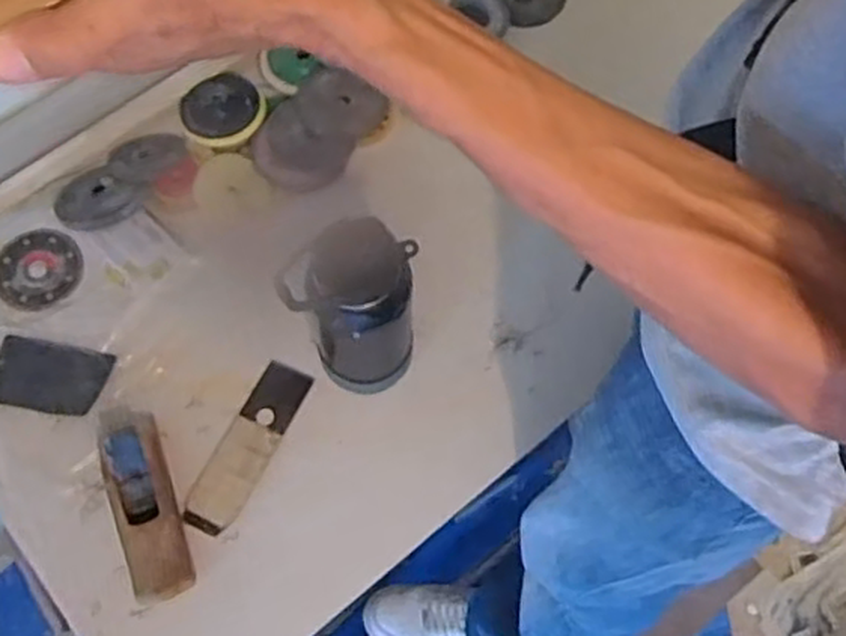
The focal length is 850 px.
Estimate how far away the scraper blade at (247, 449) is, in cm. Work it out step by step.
Edges: (296, 369), (198, 530)
Physical size ≈ 18.4 cm
Size in the image = √((296 − 198)² + (530 − 369)²) = 188 px
Depth = focal length × physical size ÷ size in the image = 850 × 18.4 ÷ 188 = 83.2 cm
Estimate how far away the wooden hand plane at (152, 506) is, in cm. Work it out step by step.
Edges: (117, 408), (169, 598)
Physical size ≈ 18.1 cm
Size in the image = √((169 − 117)² + (598 − 408)²) = 197 px
Depth = focal length × physical size ÷ size in the image = 850 × 18.1 ÷ 197 = 78.1 cm
